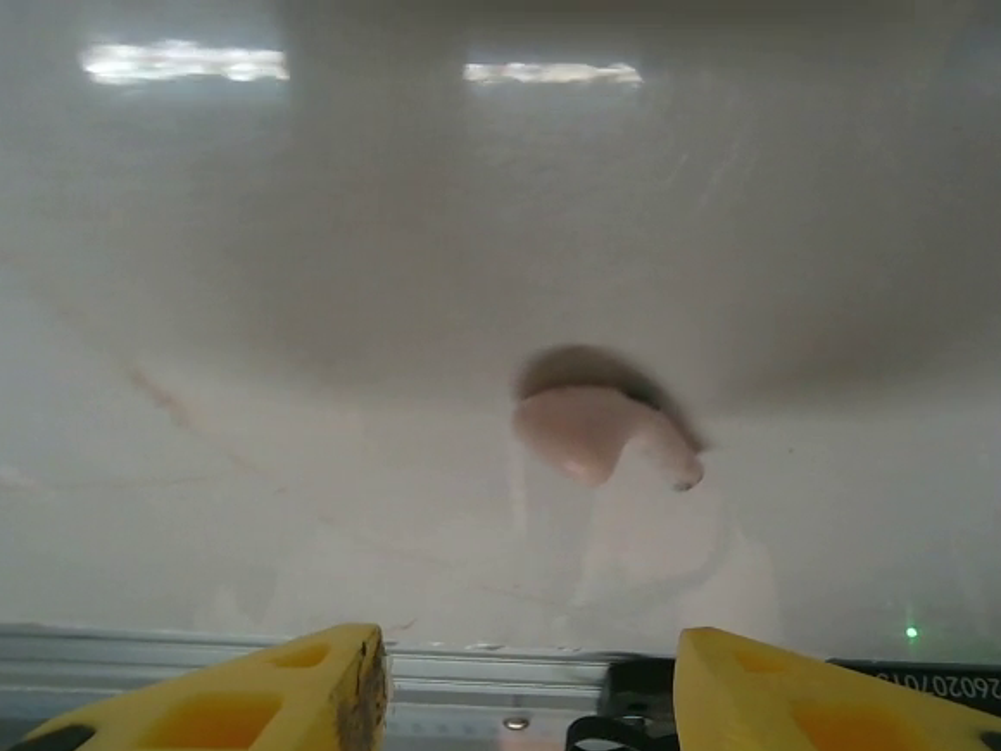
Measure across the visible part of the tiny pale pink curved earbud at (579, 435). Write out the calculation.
Physical size ≈ 2.7 cm
Endpoints: (516, 433), (687, 440)
Size in pixels = √((687 - 516)² + (440 - 433)²) = 171 px
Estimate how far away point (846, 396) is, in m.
0.097
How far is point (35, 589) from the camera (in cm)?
17.8
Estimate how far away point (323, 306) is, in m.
0.086
